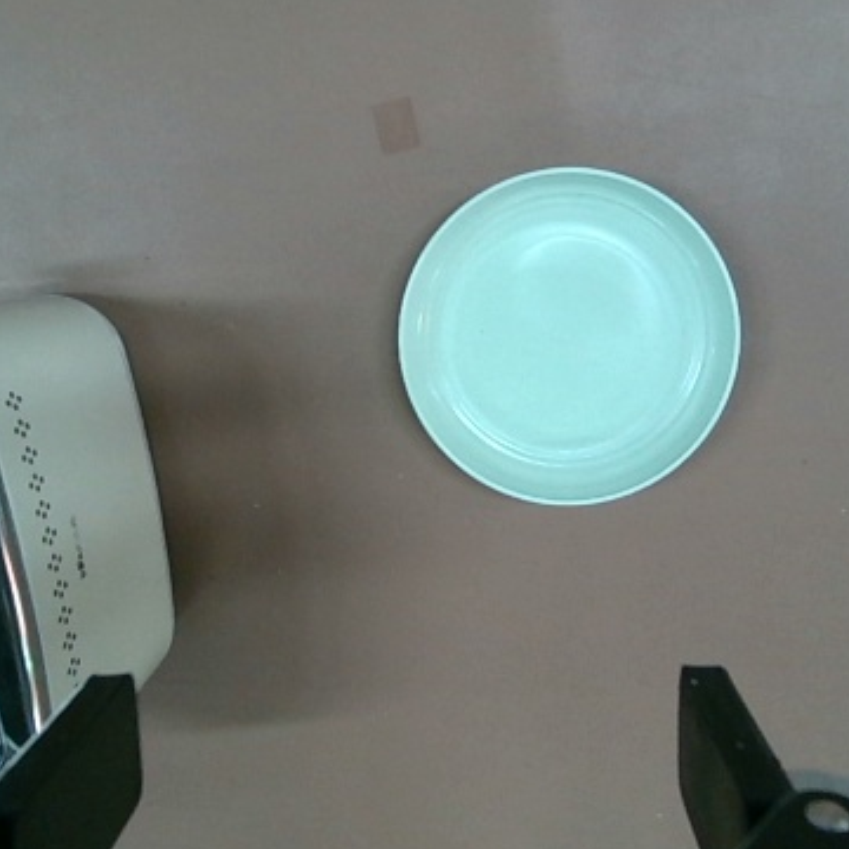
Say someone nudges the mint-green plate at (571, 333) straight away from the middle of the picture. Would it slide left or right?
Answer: right
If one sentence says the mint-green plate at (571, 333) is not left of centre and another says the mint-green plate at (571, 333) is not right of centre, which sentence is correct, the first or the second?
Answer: the first
